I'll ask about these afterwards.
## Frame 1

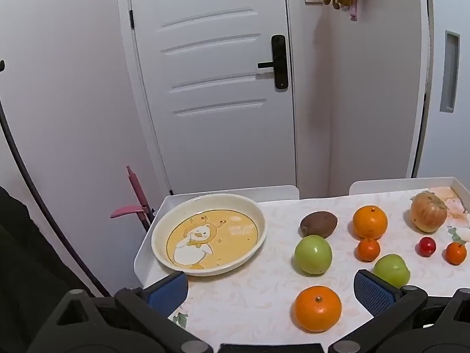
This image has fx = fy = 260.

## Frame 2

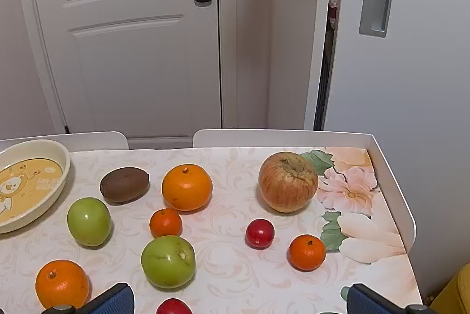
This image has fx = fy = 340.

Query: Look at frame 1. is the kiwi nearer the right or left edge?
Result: right
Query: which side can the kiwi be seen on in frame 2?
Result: left
